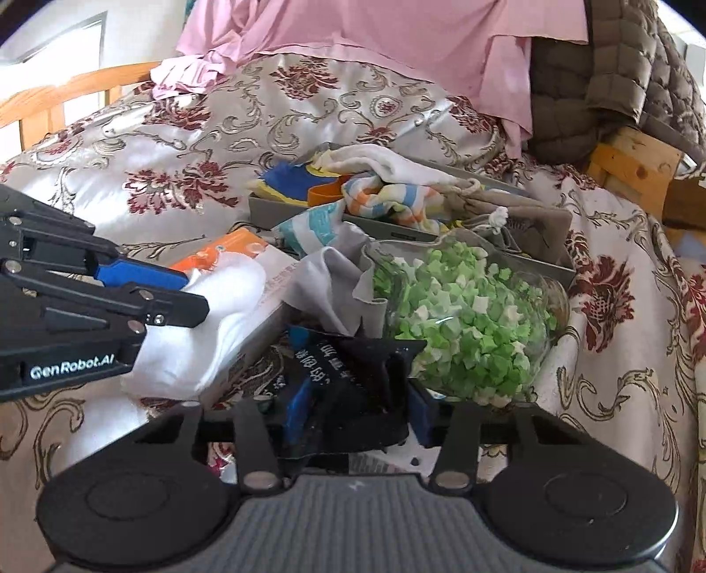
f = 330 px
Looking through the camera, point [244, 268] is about 19.4 cm away.
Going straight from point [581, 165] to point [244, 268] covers 75.6 cm.
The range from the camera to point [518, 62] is 54.1 cm.
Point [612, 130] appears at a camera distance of 47.7 cm.
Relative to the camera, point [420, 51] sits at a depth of 75.5 cm.
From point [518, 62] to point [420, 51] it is 34.6 cm.
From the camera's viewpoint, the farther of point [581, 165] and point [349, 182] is point [581, 165].
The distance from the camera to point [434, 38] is 72.7 cm.
